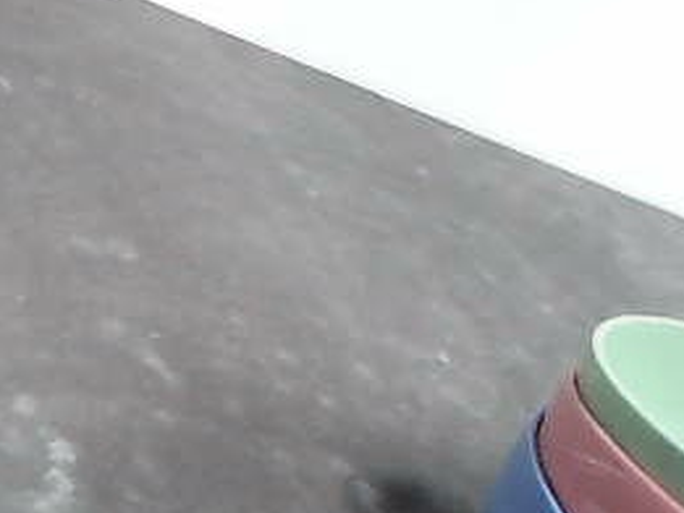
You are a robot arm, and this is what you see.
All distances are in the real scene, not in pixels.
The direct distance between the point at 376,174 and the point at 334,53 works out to 17 cm.
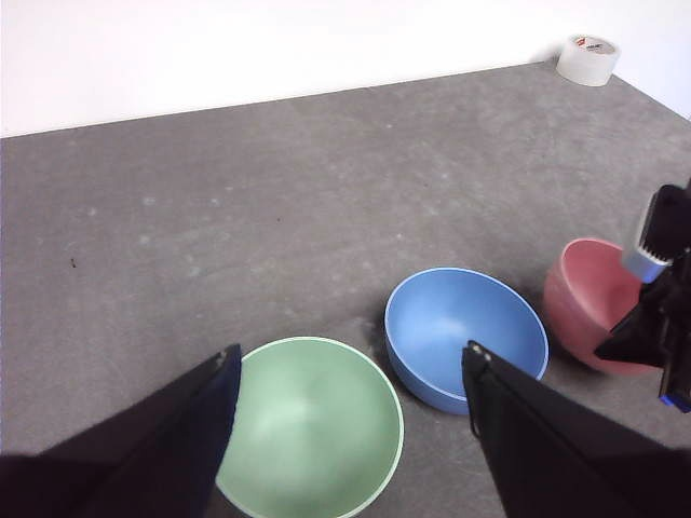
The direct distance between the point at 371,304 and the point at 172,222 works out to 27 cm.
